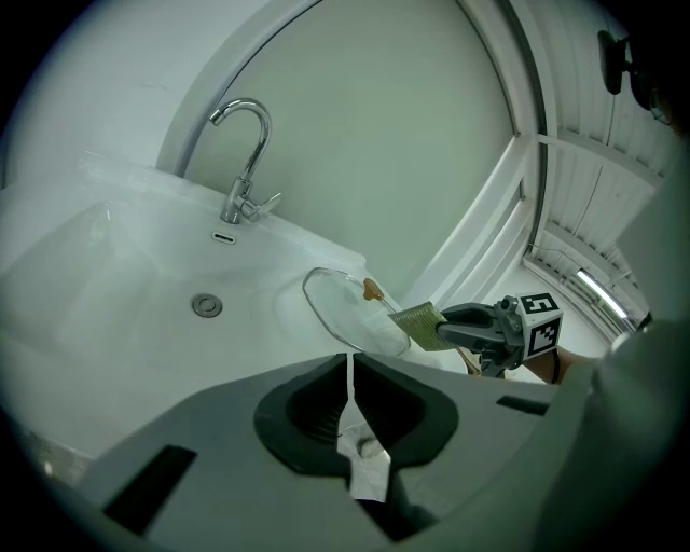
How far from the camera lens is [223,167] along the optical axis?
40.3 cm

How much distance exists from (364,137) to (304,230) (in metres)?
0.460

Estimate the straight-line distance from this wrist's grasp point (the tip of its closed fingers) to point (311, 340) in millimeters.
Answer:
316

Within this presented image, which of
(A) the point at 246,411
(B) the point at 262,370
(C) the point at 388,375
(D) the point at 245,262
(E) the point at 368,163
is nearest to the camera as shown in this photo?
(A) the point at 246,411

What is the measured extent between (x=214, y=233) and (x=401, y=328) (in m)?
0.436

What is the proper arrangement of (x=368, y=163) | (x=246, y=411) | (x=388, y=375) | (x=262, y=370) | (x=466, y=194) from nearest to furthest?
(x=246, y=411), (x=388, y=375), (x=262, y=370), (x=368, y=163), (x=466, y=194)

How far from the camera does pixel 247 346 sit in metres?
0.293

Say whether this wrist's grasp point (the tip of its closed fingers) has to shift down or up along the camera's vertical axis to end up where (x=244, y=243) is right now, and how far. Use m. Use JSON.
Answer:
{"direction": "up", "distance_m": 0.130}

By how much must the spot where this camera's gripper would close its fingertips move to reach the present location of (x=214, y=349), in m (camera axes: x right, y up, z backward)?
(-0.258, -0.088, -0.132)

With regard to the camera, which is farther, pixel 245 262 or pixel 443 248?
pixel 443 248

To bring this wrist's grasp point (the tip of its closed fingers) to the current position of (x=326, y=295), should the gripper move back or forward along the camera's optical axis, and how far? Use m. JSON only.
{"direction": "forward", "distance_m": 0.286}

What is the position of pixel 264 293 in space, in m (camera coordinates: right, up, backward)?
(-0.216, -0.050, -0.403)

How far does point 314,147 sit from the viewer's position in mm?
495

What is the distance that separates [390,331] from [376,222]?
603 mm

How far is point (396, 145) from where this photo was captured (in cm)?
60.5

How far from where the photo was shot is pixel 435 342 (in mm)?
247

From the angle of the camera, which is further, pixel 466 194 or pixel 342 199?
pixel 466 194

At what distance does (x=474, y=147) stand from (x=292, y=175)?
1236 mm

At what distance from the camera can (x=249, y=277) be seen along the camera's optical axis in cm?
38.5

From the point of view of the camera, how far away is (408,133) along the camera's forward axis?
58.7 centimetres

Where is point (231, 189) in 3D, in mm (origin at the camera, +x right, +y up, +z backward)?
(-270, 202, -310)

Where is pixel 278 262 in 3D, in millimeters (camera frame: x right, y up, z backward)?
(-184, 34, -424)

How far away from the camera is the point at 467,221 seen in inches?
44.94

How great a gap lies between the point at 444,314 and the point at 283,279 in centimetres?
39.7

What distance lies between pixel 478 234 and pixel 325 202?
1220mm

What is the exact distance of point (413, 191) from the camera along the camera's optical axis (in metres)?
0.796
